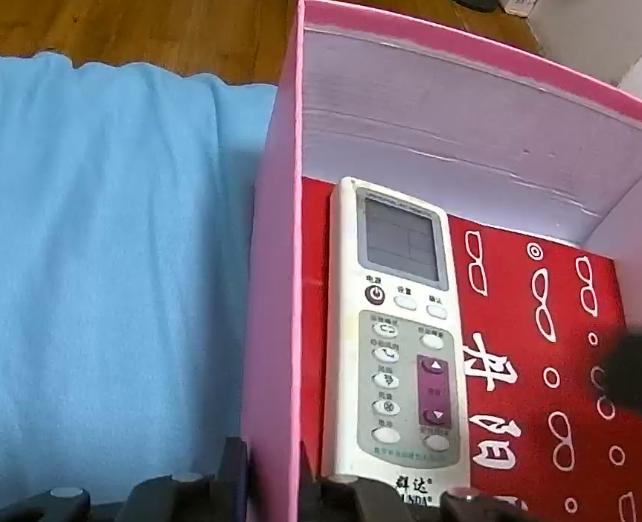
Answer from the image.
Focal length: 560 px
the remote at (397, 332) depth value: 210 mm.
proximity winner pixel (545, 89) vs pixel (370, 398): Pixel (370, 398).
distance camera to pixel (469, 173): 281 mm.
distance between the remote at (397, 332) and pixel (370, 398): 30 mm.
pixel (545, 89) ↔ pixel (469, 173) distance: 61 mm.
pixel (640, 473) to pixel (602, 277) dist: 112 mm.
